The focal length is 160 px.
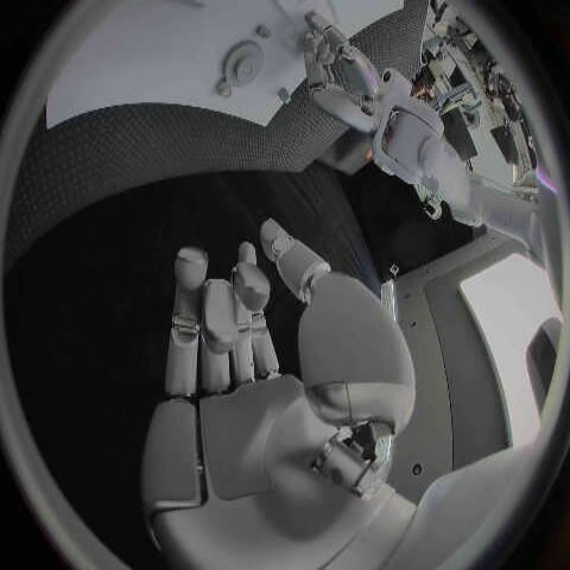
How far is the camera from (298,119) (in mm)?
345

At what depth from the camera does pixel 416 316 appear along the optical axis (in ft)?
7.558

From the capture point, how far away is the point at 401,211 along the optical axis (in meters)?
2.420

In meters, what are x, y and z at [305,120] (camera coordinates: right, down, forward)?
(0.074, -0.377, 0.367)

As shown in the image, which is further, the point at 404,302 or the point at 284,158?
the point at 404,302

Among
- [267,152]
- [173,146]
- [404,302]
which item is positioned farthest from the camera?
[404,302]

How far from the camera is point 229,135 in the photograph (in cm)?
27.1

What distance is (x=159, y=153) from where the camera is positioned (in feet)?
0.609

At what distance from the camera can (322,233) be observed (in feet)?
5.699

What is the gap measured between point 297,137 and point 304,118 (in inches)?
3.22

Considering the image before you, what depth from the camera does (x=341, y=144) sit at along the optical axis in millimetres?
1263

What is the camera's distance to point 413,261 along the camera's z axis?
2.693 metres

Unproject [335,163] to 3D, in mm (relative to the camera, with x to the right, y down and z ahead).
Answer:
(561, -985, 1402)

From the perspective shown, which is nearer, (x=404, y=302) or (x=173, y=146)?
(x=173, y=146)

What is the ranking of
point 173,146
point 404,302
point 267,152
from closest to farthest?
1. point 173,146
2. point 267,152
3. point 404,302

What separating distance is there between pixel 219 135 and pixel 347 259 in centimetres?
220.6

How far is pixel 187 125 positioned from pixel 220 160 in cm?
14.6

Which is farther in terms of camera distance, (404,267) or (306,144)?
(404,267)

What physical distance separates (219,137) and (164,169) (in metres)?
0.117

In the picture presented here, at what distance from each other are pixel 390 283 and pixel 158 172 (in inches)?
158.74

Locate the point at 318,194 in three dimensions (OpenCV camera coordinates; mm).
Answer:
(463, -865, 1778)

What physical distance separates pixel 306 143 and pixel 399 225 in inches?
120.14

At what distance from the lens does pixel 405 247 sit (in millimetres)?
2657
